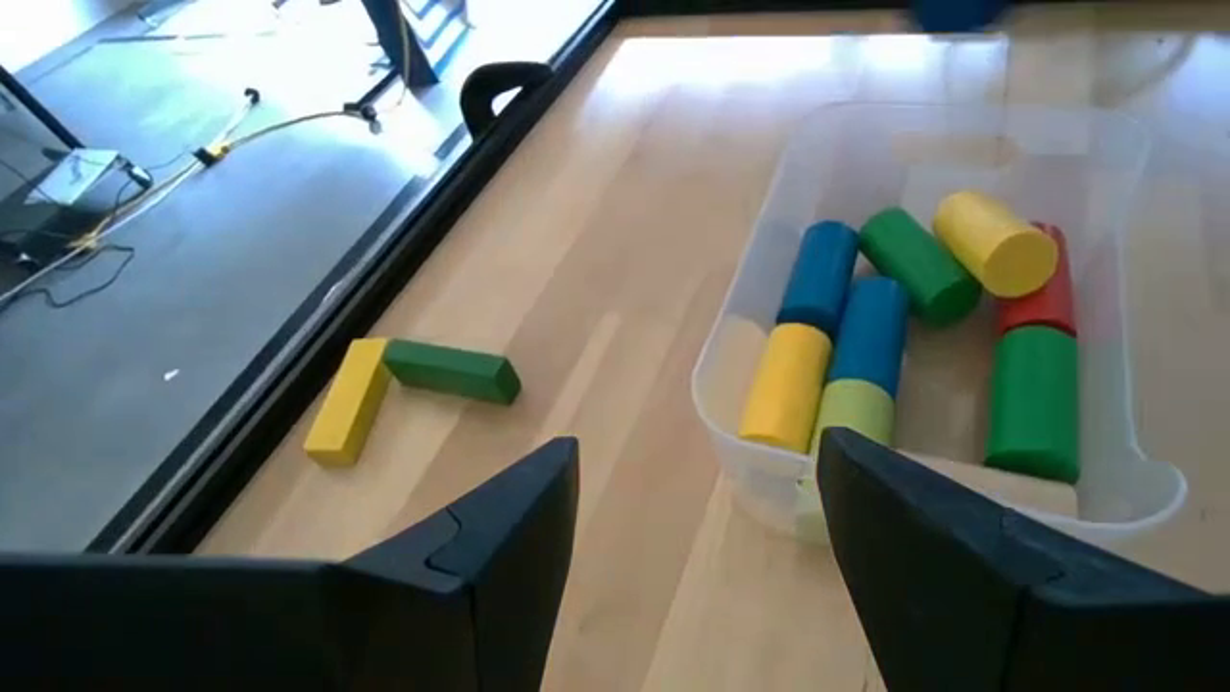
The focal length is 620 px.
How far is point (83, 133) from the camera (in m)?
3.06
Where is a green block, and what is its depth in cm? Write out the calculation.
Pixel: (429, 366)
Opposite edges: (447, 393), (456, 348)
Span in the image = sqrt((456 - 447)**2 + (393 - 348)**2) = 46 px
Physical span ~ 2.6 cm
Distance from the camera = focal length * physical span / span in the image = 620 * 2.6 / 46 = 35.0 cm
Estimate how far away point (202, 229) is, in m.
2.32
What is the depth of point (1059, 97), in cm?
39.7
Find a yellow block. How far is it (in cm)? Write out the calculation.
Pixel: (343, 421)
Opposite edges: (325, 463), (378, 339)
Span in the image = sqrt((378 - 325)**2 + (463 - 339)**2) = 135 px
Physical span ~ 7.7 cm
Distance from the camera = focal length * physical span / span in the image = 620 * 7.7 / 135 = 35.4 cm
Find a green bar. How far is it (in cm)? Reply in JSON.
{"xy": [1034, 377], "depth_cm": 24.2}
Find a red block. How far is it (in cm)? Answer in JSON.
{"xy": [1040, 308], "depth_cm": 26.0}
